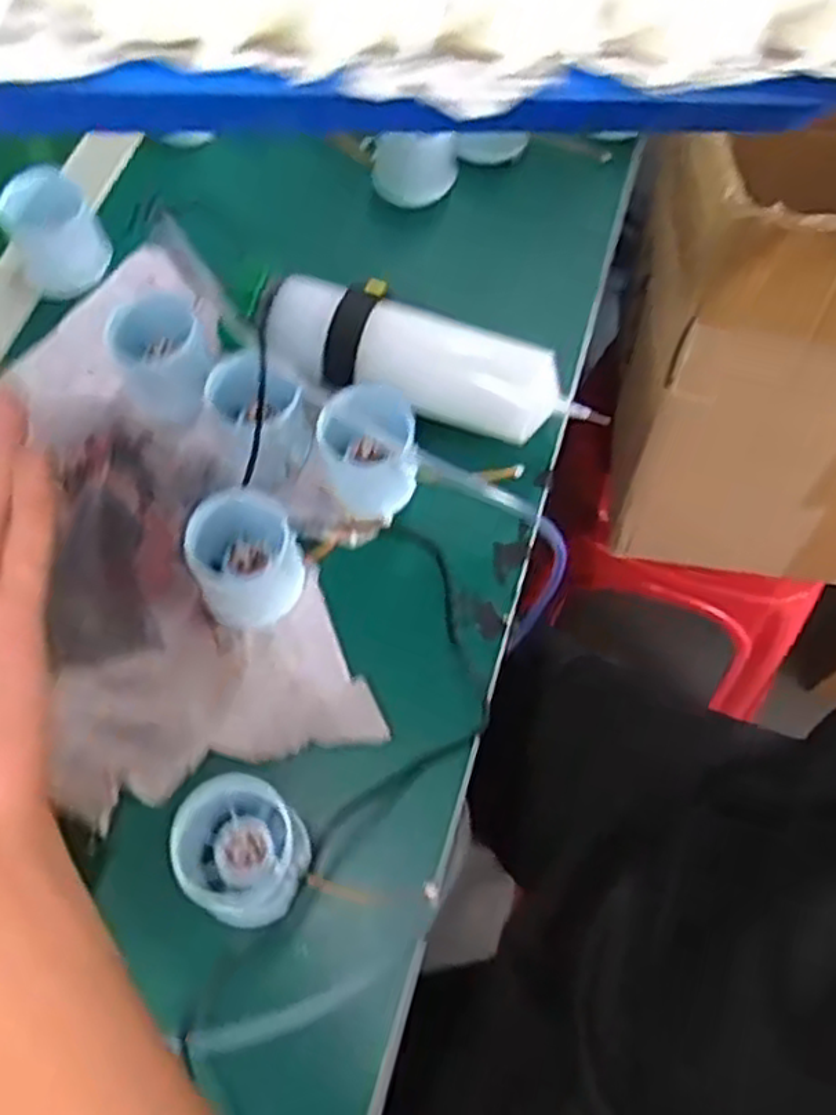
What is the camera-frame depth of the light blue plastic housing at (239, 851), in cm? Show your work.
Edges: (239, 772), (239, 929)
Actual size parallel to the image plane ≈ 7.0 cm
Size in pixels = 929 − 772 = 157 px
Focal length ≈ 880 px
Distance from the camera = focal length × actual size ÷ size in pixels = 880 × 7.0 ÷ 157 = 39.2 cm
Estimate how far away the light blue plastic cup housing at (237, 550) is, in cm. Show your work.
Edges: (244, 488), (244, 630)
Actual size parallel to the image plane ≈ 7.4 cm
Size in pixels = 630 − 488 = 142 px
Distance from the camera = focal length × actual size ÷ size in pixels = 880 × 7.4 ÷ 142 = 45.9 cm
